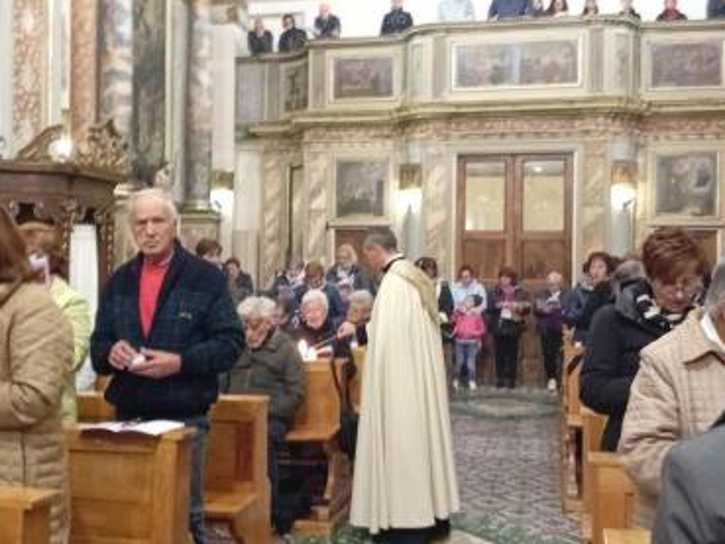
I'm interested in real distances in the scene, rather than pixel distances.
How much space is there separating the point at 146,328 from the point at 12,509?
61.0 inches

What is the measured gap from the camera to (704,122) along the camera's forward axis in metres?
16.8

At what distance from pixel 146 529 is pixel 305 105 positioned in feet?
48.2

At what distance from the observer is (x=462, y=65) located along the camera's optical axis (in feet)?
55.5

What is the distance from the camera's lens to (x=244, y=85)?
18963mm

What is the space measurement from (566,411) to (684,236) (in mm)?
4975

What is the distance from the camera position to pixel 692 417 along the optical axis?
2.82 metres

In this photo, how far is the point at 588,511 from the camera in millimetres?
4382

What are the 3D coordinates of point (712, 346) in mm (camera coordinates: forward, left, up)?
(2824, -948, -202)

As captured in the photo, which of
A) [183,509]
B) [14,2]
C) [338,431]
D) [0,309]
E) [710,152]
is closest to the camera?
[0,309]

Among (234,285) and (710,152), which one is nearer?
(234,285)

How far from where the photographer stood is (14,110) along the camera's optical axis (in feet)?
33.8

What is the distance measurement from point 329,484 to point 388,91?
38.6ft

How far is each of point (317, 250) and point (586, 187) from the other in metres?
4.68

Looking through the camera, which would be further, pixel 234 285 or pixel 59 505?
pixel 234 285

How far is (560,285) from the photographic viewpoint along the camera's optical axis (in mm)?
15174

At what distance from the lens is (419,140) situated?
56.5ft

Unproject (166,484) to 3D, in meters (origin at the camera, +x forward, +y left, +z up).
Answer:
(3.95, 0.75, -0.81)

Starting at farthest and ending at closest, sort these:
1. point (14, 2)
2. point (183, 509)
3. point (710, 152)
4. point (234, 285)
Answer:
point (710, 152), point (234, 285), point (14, 2), point (183, 509)

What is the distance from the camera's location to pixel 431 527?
615cm

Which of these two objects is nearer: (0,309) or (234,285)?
(0,309)

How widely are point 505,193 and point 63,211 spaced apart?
909cm

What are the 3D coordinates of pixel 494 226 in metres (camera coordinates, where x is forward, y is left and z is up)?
(17.52, -2.23, 0.77)
